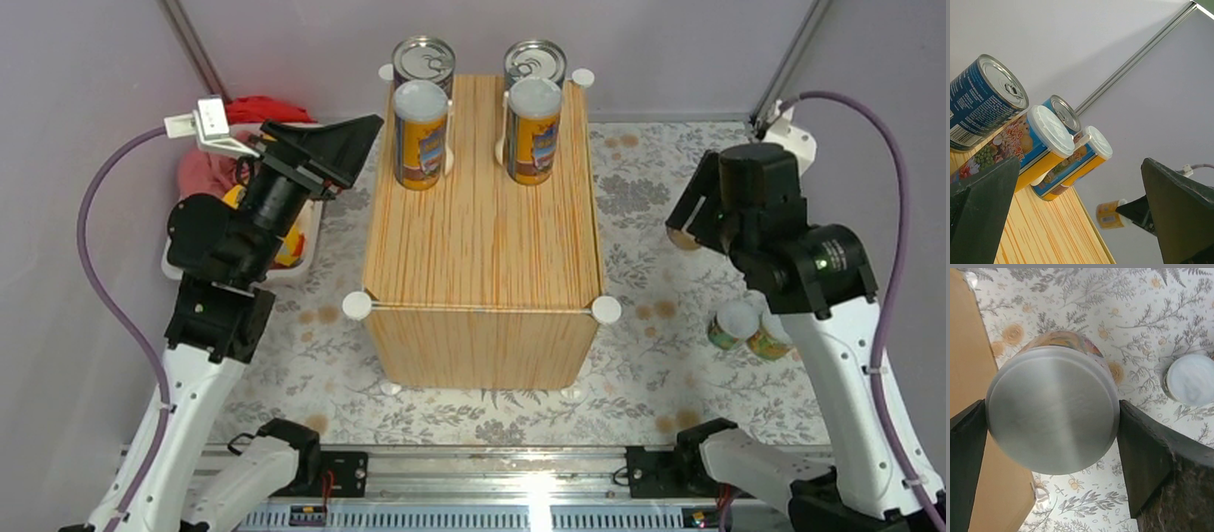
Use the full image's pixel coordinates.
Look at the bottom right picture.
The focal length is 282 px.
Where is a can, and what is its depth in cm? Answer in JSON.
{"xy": [1052, 410], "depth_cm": 13.2}
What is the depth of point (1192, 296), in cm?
43.8
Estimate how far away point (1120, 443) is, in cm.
13.2
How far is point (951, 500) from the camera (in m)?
0.091
